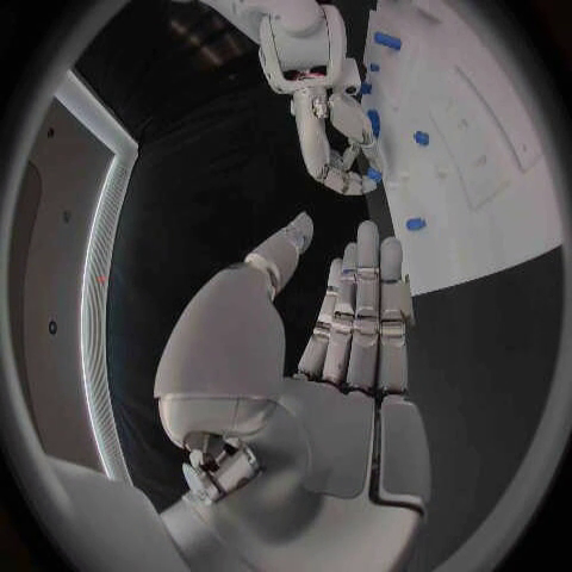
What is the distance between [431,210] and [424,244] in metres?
0.04

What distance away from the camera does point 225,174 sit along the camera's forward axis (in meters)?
0.81

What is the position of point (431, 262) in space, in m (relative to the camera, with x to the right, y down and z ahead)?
(0.196, -0.029, 0.174)

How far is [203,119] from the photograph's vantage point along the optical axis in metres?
0.91

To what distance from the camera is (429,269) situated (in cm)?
18.1

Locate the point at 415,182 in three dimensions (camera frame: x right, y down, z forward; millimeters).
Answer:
(186, -126, 180)

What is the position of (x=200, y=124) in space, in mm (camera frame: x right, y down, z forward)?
(-690, -1022, 903)

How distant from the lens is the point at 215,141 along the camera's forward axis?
861 mm

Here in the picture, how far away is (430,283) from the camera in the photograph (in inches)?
7.14

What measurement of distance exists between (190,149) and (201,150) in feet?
0.43

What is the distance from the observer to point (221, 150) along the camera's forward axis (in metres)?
0.84

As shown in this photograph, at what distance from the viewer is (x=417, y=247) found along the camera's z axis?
20.2 centimetres

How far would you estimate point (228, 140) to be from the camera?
0.85 metres

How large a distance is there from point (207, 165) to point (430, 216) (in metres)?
1.12

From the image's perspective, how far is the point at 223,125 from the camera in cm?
87.1
